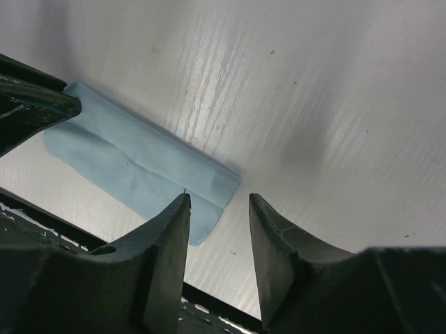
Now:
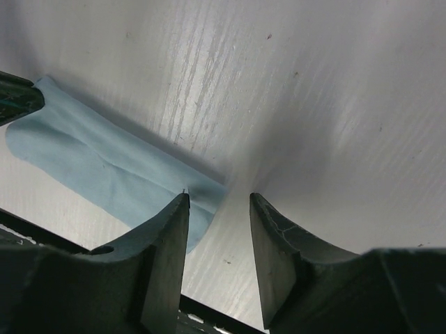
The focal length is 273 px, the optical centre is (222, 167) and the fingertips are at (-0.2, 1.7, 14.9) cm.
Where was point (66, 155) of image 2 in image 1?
[94, 153]
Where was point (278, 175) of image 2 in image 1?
[280, 171]
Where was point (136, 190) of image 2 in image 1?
[155, 186]
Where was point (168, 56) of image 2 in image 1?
[186, 68]
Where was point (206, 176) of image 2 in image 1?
[216, 172]
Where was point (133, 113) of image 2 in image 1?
[154, 116]
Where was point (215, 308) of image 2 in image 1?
[220, 298]
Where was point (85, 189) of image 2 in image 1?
[108, 185]
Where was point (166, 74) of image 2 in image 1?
[184, 83]
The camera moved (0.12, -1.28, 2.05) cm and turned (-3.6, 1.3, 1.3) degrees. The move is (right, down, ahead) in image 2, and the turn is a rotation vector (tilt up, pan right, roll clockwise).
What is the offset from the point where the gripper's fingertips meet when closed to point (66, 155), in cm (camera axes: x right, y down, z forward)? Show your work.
Match in image 1: (94, 153)
Lens distortion: small, but there's too little parallax to triangulate reliably
Depth: about 17.2 cm
Right of the camera: about -10.0 cm
Down from the camera: about -0.8 cm
From the fingertips = (right, down, depth) - fingertips = (-10.0, -0.8, 17.2) - (-0.2, 1.7, 14.9) = (-9.8, -2.5, 2.3) cm
Is that point where the fingertips would close? no
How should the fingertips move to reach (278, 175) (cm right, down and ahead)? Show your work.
Match in image 1: (280, 171)
Lens distortion: small
Corrected for the turn = (280, 171) rotated by (3.6, -1.3, -1.3) degrees = (274, 153)
Parallax in y = 153 - 175 = -22 px
Pixels from centre = 153 - 167 = -14 px
Depth = (focal length * move down - pixels from centre * move ahead) / parallax = (273 * (-1.28) - (-14) * 2.05) / (-22) = (-349.44 - (-28.7)) / (-22) = -320.74 / (-22) = 14.6 cm
Right of the camera = (x - centre x) * depth / focal length = (278 - 222) * 14.6 / 273 = 3.0 cm
Down from the camera = (y - centre y) * depth / focal length = (175 - 167) * 14.6 / 273 = 0.4 cm
From the fingertips = (right, down, depth) - fingertips = (3.0, 0.4, 14.6) - (-0.2, 1.7, 14.9) = (3.2, -1.3, -0.3) cm
Is that point where the fingertips would close? maybe
